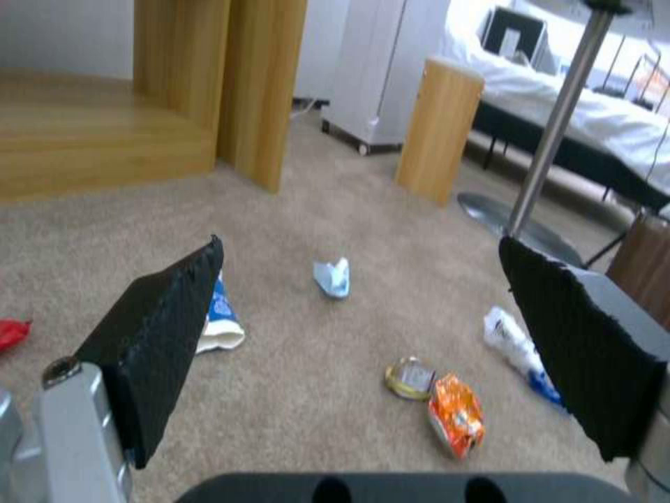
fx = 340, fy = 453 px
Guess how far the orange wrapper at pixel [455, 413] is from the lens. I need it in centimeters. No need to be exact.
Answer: Somewhere near 50 centimeters.
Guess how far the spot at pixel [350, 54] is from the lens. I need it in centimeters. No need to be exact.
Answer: Somewhere near 155 centimeters.
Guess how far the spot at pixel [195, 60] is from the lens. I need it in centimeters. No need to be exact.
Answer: Somewhere near 89 centimeters.
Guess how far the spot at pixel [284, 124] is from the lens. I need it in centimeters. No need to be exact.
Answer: Somewhere near 90 centimeters.
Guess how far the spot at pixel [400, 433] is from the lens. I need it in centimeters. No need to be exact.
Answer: Somewhere near 49 centimeters.
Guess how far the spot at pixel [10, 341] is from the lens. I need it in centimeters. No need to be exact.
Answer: Somewhere near 38 centimeters.
